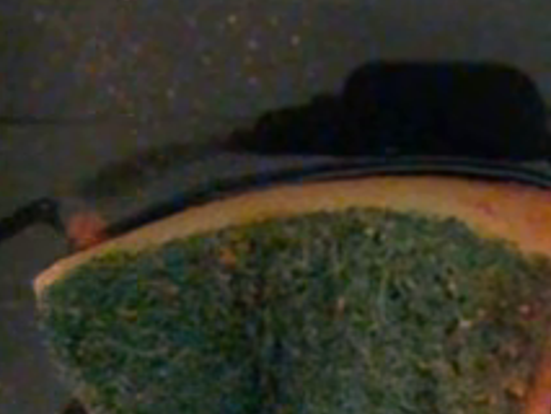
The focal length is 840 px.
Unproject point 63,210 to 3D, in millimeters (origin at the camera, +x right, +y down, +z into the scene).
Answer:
(-26, 1, 110)

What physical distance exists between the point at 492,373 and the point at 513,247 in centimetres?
1.3

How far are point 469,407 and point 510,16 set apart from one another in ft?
0.16

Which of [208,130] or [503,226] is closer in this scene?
[503,226]

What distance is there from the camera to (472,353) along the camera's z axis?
8.2 cm

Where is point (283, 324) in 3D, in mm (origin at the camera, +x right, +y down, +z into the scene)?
(1, 12, 86)

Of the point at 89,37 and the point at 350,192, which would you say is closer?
the point at 350,192

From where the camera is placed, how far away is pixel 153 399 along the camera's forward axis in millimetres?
89

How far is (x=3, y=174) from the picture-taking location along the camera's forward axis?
112mm

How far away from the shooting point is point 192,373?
0.290ft

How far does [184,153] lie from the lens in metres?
0.11

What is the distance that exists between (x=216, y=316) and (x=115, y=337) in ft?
0.04

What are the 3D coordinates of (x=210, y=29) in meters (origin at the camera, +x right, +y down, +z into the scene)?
(-0.007, -0.021, 0.107)

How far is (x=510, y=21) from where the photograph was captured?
0.10 metres

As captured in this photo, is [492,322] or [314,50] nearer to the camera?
[492,322]

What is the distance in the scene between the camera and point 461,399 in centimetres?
8.2

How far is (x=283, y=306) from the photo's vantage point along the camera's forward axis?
8.6cm

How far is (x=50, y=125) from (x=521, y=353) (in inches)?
2.54

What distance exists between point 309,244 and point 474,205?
0.67 inches

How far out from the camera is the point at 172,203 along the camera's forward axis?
108 millimetres
